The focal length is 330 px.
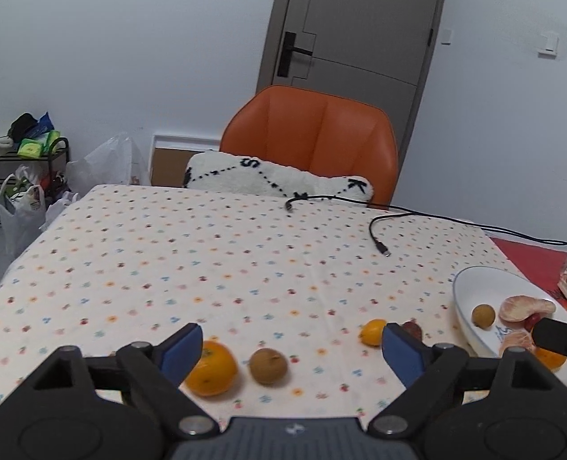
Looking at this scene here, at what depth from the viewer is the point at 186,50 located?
142.8cm

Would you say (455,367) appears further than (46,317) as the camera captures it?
No

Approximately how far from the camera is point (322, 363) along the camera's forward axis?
0.252 metres

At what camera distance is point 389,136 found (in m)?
0.833

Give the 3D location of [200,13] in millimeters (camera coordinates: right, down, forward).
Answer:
(-414, -1070, 1344)

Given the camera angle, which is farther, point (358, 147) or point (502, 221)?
point (502, 221)

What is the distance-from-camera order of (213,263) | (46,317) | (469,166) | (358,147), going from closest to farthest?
(46,317), (213,263), (358,147), (469,166)

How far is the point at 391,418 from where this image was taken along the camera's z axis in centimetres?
6.0

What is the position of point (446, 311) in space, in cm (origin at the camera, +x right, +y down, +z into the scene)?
(18.6, 9.2, 33.8)

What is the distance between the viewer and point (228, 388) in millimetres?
204

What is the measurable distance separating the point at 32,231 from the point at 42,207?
12.9cm

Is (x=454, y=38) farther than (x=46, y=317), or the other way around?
(x=454, y=38)

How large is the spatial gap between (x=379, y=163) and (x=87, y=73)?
5.044 ft

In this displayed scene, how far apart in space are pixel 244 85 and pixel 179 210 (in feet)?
4.327

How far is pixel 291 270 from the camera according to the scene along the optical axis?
0.365 meters

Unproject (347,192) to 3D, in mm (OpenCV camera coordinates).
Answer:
(156, -93, 803)

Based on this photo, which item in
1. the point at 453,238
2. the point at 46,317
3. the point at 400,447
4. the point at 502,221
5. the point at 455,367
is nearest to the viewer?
the point at 400,447

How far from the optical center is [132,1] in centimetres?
124.1

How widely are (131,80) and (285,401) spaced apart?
1.709 m

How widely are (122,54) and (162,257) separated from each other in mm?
1547

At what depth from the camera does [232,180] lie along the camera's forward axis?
2.629 feet

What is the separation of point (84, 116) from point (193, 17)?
0.768 m

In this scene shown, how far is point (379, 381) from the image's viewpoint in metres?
0.242
